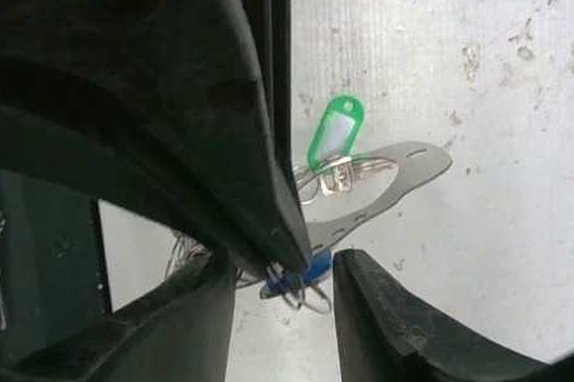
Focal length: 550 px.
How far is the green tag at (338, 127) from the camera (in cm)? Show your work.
Actual size: about 4.2 cm
Opposite edges: (324, 162), (352, 96)
Apparent size = sqrt((352 - 324)^2 + (162 - 96)^2) = 72 px
Depth = focal length * actual size / apparent size = 550 * 4.2 / 72 = 32.1 cm
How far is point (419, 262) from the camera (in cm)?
33.7
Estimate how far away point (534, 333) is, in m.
0.348
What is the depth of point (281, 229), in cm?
12.4
